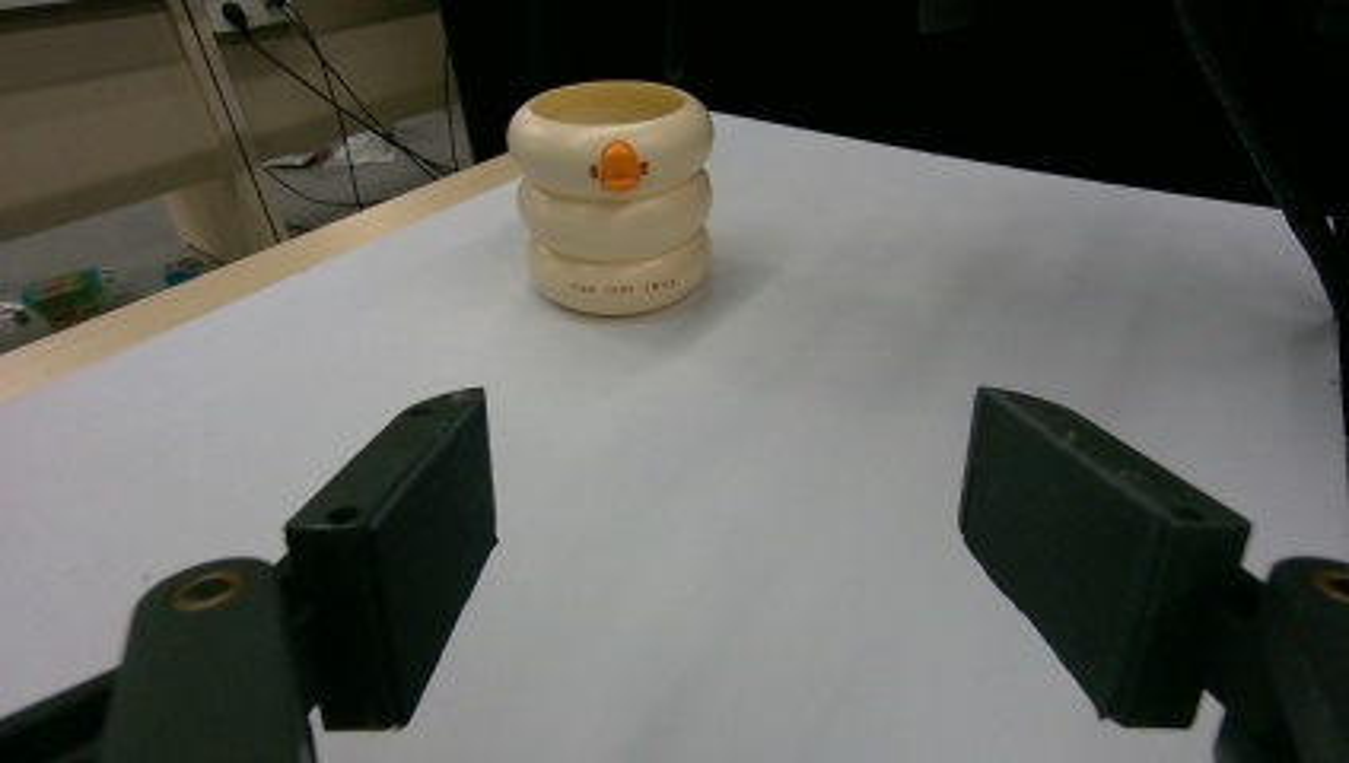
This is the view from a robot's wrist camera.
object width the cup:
10 centimetres
